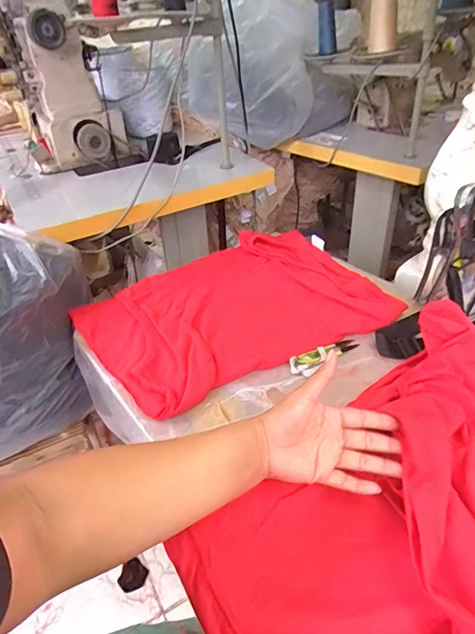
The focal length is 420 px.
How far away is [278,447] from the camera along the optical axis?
376 millimetres

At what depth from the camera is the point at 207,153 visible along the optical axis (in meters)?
1.07

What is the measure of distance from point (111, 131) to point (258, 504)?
2.841 ft

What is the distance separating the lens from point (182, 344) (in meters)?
0.64

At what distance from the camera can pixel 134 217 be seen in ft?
2.65

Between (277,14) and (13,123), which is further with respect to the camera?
(13,123)

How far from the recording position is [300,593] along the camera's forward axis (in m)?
0.35

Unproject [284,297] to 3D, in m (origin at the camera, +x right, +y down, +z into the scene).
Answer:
(0.081, -0.033, 0.721)

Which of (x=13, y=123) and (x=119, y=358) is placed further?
(x=13, y=123)

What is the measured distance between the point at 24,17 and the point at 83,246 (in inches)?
15.54

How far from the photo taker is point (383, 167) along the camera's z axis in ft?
3.33

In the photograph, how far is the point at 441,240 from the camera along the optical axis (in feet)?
2.04

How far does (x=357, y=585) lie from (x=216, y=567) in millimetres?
120

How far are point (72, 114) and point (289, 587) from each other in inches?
37.03

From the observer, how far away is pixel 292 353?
24.19 inches

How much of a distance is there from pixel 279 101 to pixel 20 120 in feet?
2.37

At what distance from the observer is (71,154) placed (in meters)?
0.93

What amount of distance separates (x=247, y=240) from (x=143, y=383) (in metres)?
0.40

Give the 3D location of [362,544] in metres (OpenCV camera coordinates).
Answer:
(0.115, 0.208, 0.383)

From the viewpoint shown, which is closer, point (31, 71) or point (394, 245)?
point (31, 71)

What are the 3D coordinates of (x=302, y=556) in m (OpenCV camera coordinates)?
(0.058, 0.214, 0.374)

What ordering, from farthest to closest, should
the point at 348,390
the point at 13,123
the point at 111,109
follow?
the point at 13,123, the point at 111,109, the point at 348,390

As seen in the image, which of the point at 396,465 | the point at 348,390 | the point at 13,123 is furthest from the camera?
the point at 13,123
